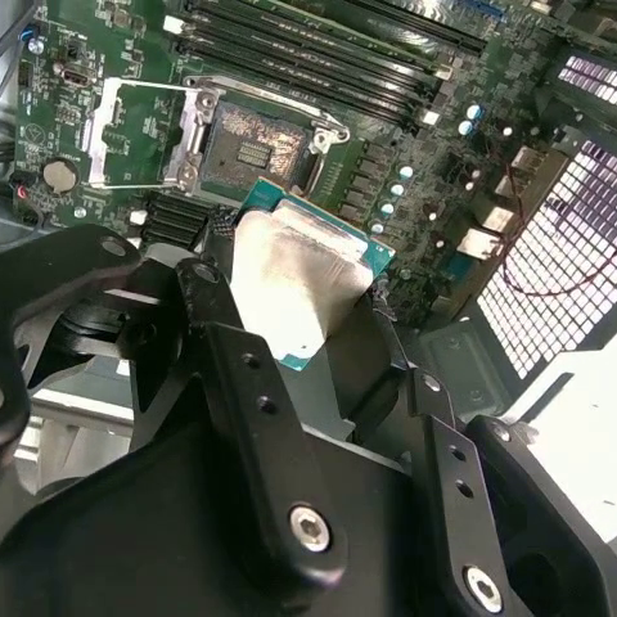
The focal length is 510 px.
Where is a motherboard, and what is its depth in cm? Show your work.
Location: (390, 112)
Endpoints: (17, 163), (530, 163)
Span in pixels = 530 - 17 = 513 px
Physical span ≈ 31.4 cm
Depth = focal length * physical span / span in pixels = 510 * 31.4 / 513 = 31.2 cm
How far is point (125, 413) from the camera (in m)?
0.24
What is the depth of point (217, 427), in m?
0.08
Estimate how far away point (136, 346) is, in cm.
11.1
